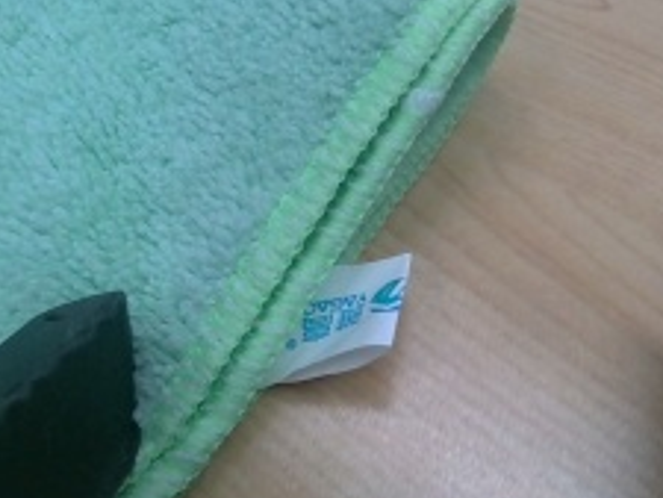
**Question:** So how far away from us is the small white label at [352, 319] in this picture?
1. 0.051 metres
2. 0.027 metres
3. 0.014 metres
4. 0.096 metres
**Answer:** 4.

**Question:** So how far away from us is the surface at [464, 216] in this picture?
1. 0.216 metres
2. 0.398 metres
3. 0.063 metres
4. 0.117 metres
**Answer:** 4.

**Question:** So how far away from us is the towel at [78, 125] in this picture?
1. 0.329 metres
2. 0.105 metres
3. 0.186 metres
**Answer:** 2.

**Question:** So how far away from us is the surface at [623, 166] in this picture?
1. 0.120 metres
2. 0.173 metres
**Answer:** 1.

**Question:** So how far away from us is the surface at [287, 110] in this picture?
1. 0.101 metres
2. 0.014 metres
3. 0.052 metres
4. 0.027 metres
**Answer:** 1.

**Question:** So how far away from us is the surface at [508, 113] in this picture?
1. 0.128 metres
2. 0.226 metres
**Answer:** 1.

